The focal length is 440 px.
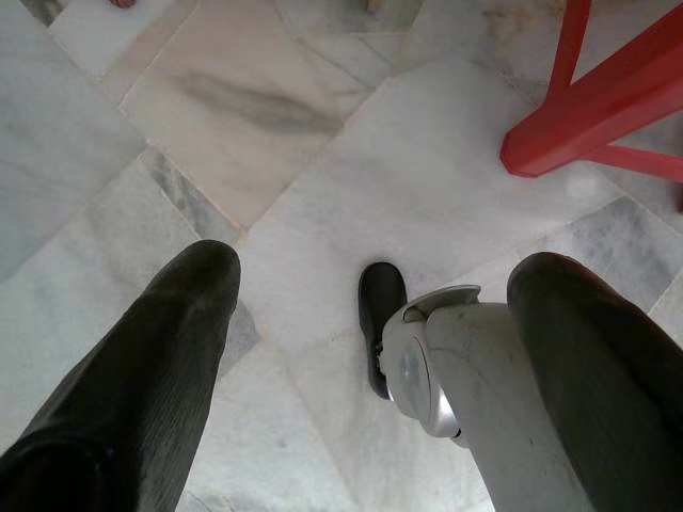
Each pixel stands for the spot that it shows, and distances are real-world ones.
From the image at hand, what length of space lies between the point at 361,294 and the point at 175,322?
558mm

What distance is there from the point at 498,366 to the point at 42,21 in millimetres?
790

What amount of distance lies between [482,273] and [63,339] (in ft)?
2.011

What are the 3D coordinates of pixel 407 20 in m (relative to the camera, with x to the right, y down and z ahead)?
(0.093, -0.352, 0.652)

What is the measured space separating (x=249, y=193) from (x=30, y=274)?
1.097ft

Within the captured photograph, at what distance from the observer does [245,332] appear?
62.3 cm

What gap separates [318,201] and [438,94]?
0.787 feet

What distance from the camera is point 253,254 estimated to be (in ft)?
2.063

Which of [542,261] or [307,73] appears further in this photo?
[307,73]

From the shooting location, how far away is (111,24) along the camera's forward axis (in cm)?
63.7

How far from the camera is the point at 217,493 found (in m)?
0.612

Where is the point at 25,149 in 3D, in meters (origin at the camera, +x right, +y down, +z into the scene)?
(-0.465, -0.152, 0.628)

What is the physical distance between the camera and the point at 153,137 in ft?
2.077

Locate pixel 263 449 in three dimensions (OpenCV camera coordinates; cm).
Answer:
(-11.7, 27.8, 61.6)

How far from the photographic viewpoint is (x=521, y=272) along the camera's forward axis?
0.326 ft

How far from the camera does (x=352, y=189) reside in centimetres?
63.8

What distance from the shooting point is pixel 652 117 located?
432 mm

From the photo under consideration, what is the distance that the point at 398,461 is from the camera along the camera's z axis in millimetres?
623

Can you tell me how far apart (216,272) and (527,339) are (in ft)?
0.225

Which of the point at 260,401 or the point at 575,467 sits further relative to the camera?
the point at 260,401
